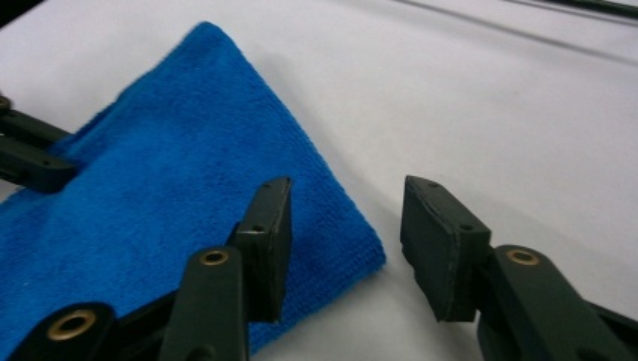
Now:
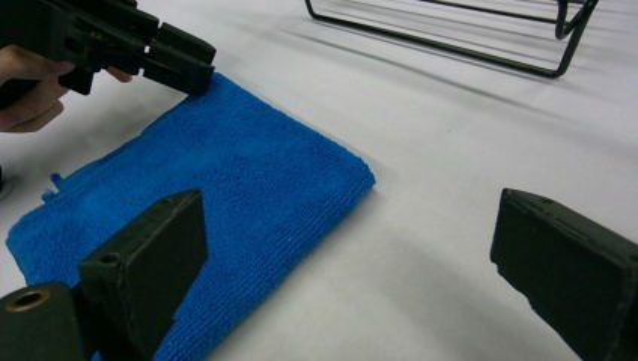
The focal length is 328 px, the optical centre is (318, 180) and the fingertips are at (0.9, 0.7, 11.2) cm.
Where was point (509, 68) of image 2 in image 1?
[594, 11]
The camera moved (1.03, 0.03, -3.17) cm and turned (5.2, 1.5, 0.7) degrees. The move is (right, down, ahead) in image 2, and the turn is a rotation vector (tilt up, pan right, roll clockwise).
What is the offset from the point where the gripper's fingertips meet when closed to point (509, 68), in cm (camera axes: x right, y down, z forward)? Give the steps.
In image 1: (594, 11)
Lens distortion: small
Corrected for the turn = (594, 11) rotated by (-5.2, -1.5, -0.7) degrees = (567, 47)
Shift in x = 567 - 509 = 58 px
Pixels from centre = 567 - 318 = 249 px
Depth = (focal length * move right - pixels from centre * move ahead) / shift = (328 * 1.03 - 249 * (-3.17)) / 58 = (337.84 - (-789.33)) / 58 = 1127.17 / 58 = 19.4 cm
Right of the camera = (x - centre x) * depth / focal length = (509 - 318) * 19.4 / 328 = 11.3 cm
Down from the camera = (y - centre y) * depth / focal length = (68 - 180) * 19.4 / 328 = -6.6 cm
Offset = (right, down, depth) - fingertips = (11.3, -6.6, 19.4) - (0.9, 0.7, 11.2) = (10.4, -7.3, 8.2) cm
Between the fingers? no
